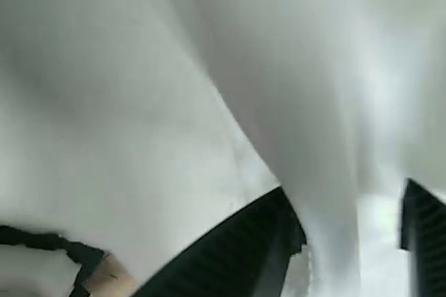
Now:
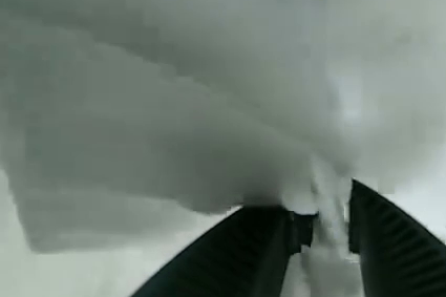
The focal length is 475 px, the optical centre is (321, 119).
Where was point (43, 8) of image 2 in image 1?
out of view
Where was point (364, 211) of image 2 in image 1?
on the gripper
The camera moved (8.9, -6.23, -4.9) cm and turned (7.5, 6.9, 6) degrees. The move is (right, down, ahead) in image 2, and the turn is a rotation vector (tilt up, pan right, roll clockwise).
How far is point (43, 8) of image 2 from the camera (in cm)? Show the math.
Same point in image 1: out of view, so can't triangulate
Estimated depth ≈ 12.5 cm
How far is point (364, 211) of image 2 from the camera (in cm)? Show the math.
Same point in image 1: it moves with the camera, so can't triangulate
Estimated depth ≈ 11.8 cm
